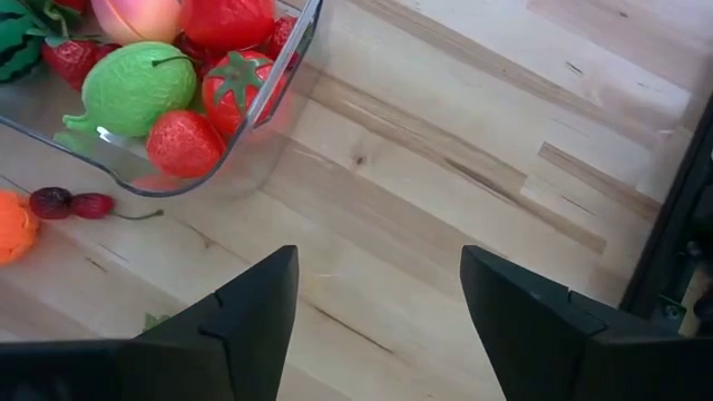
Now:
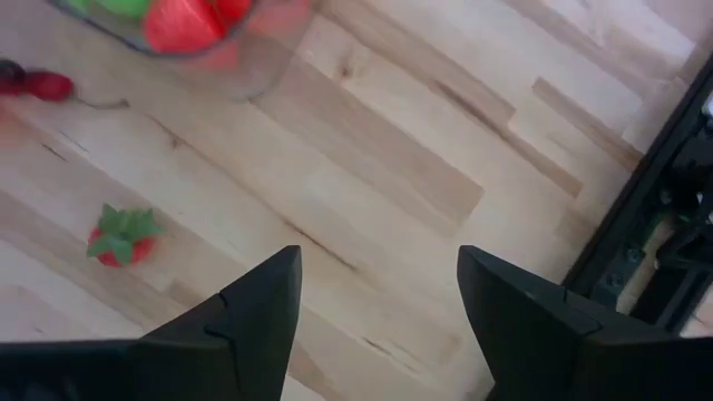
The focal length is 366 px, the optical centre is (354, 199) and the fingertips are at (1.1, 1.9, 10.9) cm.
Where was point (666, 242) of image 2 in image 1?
[703, 296]
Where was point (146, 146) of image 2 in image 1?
[180, 249]
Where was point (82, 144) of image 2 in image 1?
[122, 254]
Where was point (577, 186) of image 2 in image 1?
[601, 243]
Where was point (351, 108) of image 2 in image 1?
[370, 193]
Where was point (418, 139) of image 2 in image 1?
[436, 215]
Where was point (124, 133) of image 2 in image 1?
[159, 238]
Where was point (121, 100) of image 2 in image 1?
[158, 210]
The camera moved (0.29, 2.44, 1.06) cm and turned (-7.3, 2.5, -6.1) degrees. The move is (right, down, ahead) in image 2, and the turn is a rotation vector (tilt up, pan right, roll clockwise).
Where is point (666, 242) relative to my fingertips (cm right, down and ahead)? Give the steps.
Match in image 1: (703, 296)
Lens distortion: small
Without the rotation = (703, 296) rotated by (7.3, -2.5, 6.1) degrees = (655, 278)
Parallax in y = 278 - 242 = 36 px
Pixels from centre = 278 - 199 = 79 px
Depth = (focal length * move down - pixels from centre * move ahead) / parallax = (366 * 2.44 - 79 * 1.06) / 36 = (893.04 - 83.74) / 36 = 809.3 / 36 = 22.5 cm
Right of the camera ~ 19.5 cm
Down from the camera ~ 2.7 cm
From the fingertips = (right, down, depth) - fingertips = (19.5, 2.7, 22.5) - (1.1, 1.9, 10.9) = (18.4, 0.8, 11.6) cm
Between the fingers? no
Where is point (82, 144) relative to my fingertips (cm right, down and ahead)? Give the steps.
Match in image 1: (122, 254)
Lens distortion: small
Without the rotation = (122, 254) rotated by (7.3, -2.5, 6.1) degrees = (98, 182)
Parallax in y = 182 - 144 = 38 px
Pixels from centre = 182 - 199 = -17 px
Depth = (focal length * move down - pixels from centre * move ahead) / parallax = (366 * 2.44 - (-17) * 1.06) / 38 = (893.04 - (-18.02)) / 38 = 911.06 / 38 = 24.0 cm
Right of the camera ~ -18.1 cm
Down from the camera ~ -3.7 cm
From the fingertips = (right, down, depth) - fingertips = (-18.1, -3.7, 24.0) - (1.1, 1.9, 10.9) = (-19.2, -5.6, 13.1) cm
Between the fingers? no
